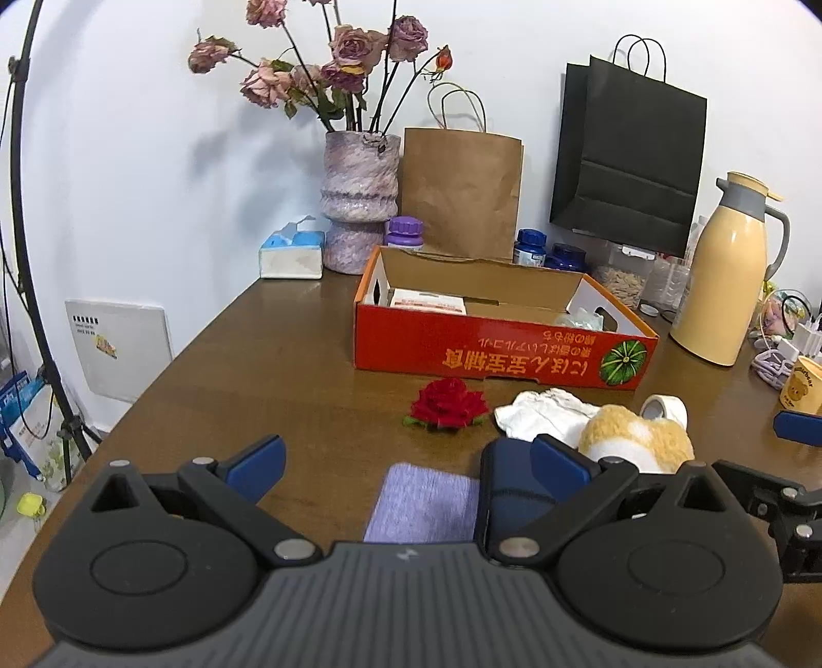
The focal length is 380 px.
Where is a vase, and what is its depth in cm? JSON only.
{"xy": [360, 201], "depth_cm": 56.0}
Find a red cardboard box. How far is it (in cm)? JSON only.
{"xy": [493, 355], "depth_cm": 36.1}
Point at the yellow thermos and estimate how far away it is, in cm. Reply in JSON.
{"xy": [725, 278], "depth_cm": 43.1}
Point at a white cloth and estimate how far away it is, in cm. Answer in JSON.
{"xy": [545, 416], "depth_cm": 31.3}
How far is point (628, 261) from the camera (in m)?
0.60
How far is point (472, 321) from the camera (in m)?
0.34
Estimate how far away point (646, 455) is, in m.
0.21
